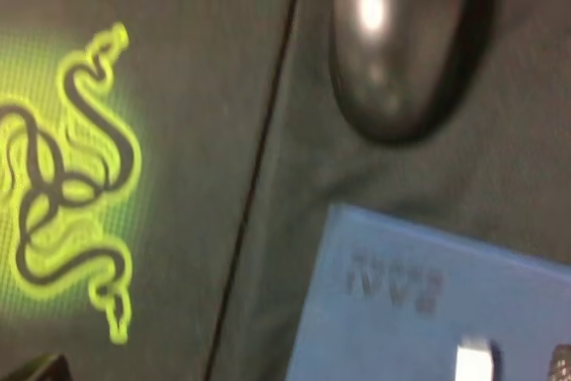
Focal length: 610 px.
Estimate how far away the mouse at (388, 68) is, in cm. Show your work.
True span ≈ 5.0 cm
Endpoints: (330, 68), (447, 68)
Apparent span = 447 − 330 = 117 px
Distance = focal length × true span ÷ apparent span = 610 × 5.0 ÷ 117 = 26.1 cm
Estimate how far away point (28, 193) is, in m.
0.324
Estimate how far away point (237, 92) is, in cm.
30.1
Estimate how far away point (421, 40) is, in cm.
25.3
